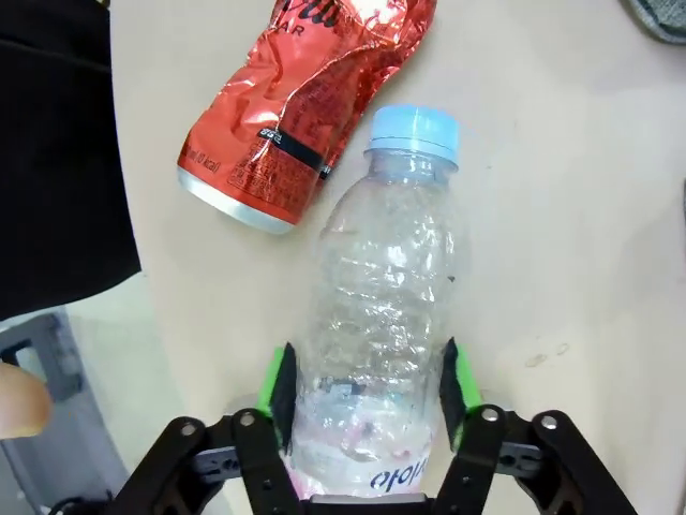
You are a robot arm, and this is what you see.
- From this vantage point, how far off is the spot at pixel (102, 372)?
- 122.2 centimeters
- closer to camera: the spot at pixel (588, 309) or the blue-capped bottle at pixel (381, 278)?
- The blue-capped bottle at pixel (381, 278)
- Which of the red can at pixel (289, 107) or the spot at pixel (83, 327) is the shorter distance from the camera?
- The red can at pixel (289, 107)
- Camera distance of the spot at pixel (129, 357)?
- 119.7 centimeters
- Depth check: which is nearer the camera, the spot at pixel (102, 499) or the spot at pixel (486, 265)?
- The spot at pixel (486, 265)
